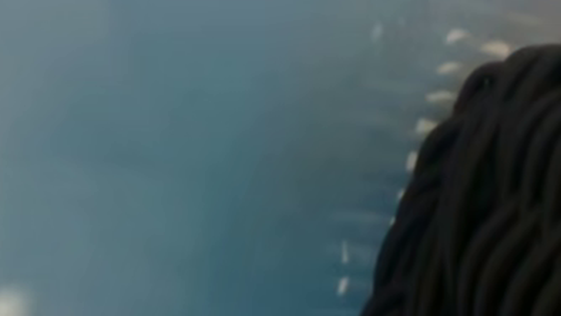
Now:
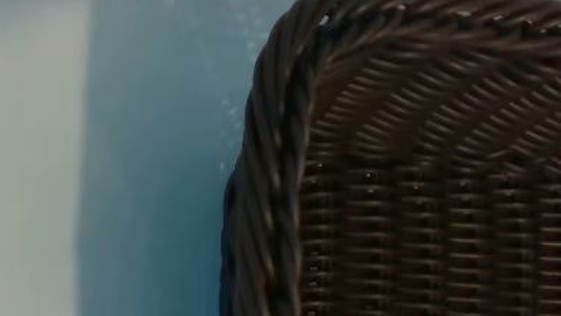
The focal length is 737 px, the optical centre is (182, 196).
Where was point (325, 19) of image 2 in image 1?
moved
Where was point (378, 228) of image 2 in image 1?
out of view
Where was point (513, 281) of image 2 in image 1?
out of view
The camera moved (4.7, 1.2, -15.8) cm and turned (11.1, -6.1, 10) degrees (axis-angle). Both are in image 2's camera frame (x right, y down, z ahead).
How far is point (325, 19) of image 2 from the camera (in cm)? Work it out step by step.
Same point in image 1: it moved, so can't triangulate
Estimated depth ≈ 20.8 cm
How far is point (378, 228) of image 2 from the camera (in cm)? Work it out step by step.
Same point in image 1: out of view, so can't triangulate
Estimated depth ≈ 30.3 cm
